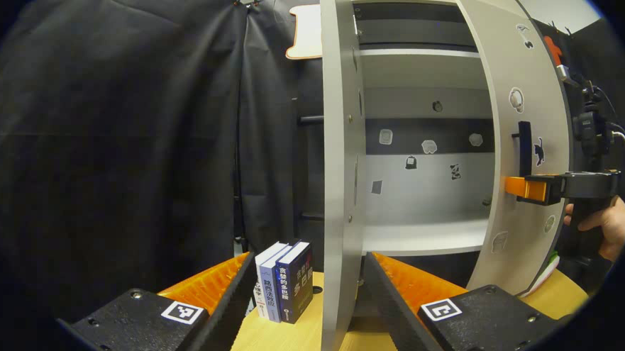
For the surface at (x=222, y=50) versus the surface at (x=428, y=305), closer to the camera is the surface at (x=428, y=305).
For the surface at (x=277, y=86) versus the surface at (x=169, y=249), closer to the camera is the surface at (x=169, y=249).
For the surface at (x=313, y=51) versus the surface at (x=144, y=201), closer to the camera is the surface at (x=144, y=201).
